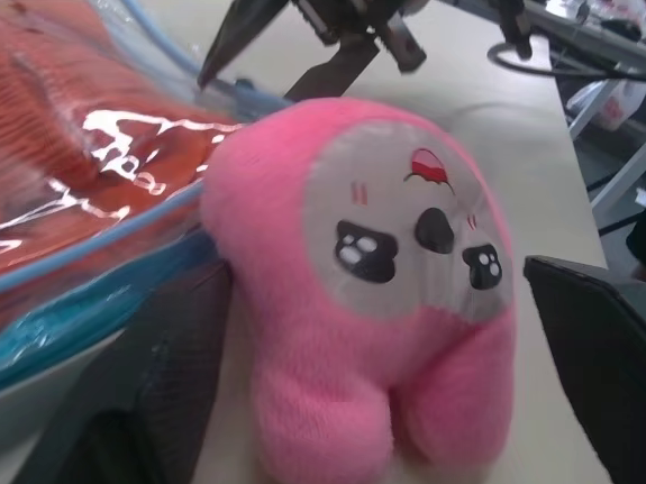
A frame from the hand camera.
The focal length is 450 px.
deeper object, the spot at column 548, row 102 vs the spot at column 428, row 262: the spot at column 548, row 102
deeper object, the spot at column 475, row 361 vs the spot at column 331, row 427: the spot at column 475, row 361
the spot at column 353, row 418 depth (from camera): 3.6 in
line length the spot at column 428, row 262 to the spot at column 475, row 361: 1.1 in
